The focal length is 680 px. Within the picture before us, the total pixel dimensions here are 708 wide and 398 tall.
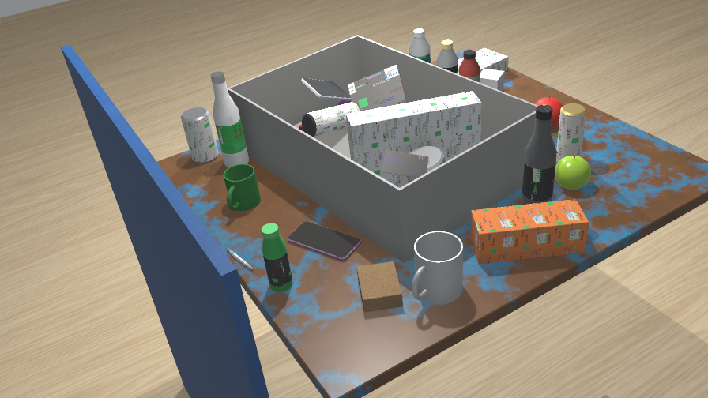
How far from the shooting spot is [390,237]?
51.04 inches

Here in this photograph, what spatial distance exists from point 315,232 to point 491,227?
1.174 feet

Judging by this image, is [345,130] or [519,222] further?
[345,130]

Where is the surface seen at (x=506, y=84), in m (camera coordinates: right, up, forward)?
(0.415, 0.310, 1.848)

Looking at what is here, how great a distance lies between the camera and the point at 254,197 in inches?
58.24

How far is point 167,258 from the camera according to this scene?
3.964ft

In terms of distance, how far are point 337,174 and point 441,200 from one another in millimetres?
216

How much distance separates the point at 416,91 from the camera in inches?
66.37

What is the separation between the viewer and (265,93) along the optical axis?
1665 millimetres

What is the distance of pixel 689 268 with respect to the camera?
91.56 inches

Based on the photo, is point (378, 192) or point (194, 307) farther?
point (378, 192)

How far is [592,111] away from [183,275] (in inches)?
43.38

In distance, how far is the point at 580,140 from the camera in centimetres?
147.0

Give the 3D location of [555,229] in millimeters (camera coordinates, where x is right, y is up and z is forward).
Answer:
(368, -55, 1239)

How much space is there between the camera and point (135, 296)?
246.2 centimetres

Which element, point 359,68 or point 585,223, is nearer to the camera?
point 585,223

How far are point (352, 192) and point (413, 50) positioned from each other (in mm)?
645

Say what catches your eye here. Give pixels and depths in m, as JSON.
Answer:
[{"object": "box", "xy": [529, 231], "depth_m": 1.238}, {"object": "can", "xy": [199, 134], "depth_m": 1.611}, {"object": "phone", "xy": [324, 241], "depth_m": 1.361}]
